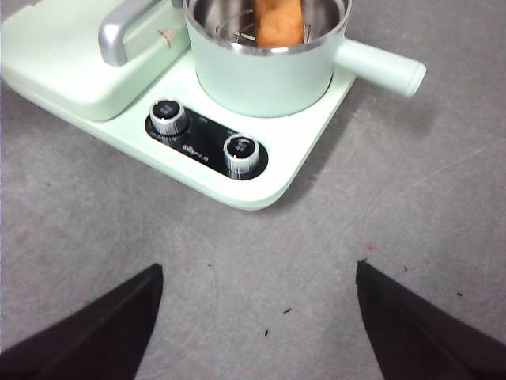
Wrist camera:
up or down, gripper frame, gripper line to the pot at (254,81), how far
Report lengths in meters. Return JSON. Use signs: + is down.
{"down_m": -0.046}
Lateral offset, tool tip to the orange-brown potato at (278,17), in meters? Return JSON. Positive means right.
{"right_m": 0.017}
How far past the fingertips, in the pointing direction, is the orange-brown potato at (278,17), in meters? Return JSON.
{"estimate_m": 0.261}
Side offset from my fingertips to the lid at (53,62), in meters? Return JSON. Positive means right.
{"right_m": -0.206}
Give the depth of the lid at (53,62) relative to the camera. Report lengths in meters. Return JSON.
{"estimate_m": 0.358}
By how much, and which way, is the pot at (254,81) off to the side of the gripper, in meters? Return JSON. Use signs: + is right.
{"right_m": -0.005}
